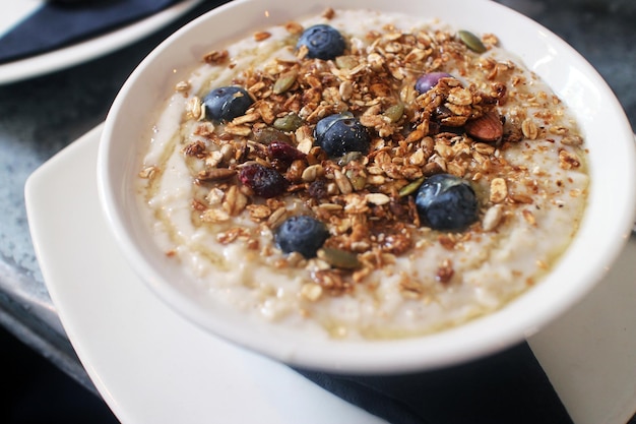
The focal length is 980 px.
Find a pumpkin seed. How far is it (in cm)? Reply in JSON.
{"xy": [339, 258], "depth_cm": 25.0}
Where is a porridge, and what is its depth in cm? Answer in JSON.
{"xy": [364, 174], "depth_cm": 27.1}
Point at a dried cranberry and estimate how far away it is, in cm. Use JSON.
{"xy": [263, 180], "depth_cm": 26.7}
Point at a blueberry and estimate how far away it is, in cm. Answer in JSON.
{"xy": [446, 202], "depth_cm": 25.7}
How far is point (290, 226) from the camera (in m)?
0.26
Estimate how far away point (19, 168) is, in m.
0.37
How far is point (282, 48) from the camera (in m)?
0.32
